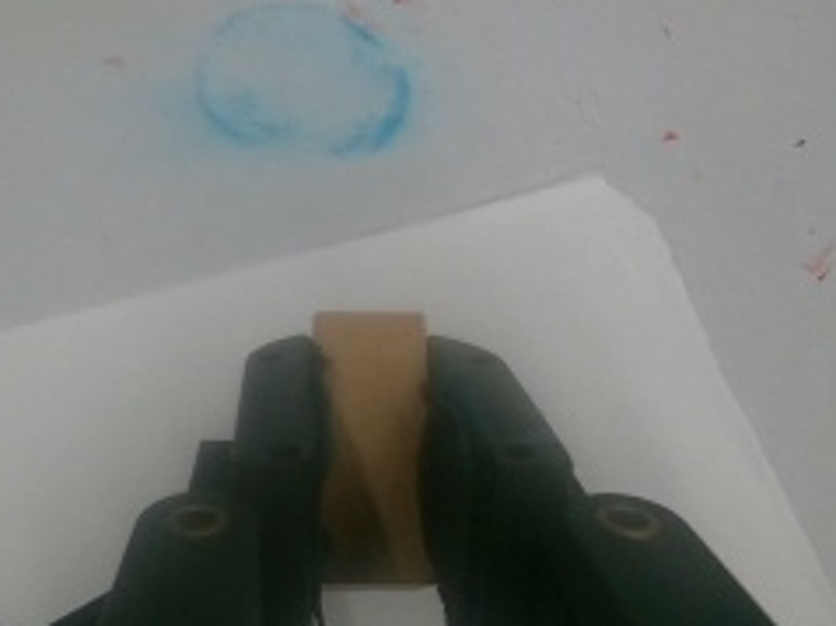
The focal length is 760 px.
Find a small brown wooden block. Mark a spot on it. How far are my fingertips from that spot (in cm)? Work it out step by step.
Where the fingertips would meet: at (366, 425), depth ≈ 11.2 cm
Small brown wooden block: at (372, 344), depth ≈ 10.6 cm
Ahead = object depth - fingertip depth = 10.6 - 11.2 = -0.6 cm
Right of the fingertips ≈ 0.0 cm
Down from the fingertips ≈ -1.2 cm
Total distance = √(ahead² + right² + down²) = √((-0.6)² + 0.0² + (-1.2)²) = 1.3 cm
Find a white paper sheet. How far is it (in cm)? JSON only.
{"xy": [54, 414], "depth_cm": 13.6}
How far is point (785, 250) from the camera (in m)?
0.165
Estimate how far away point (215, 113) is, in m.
0.166
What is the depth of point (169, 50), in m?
0.172
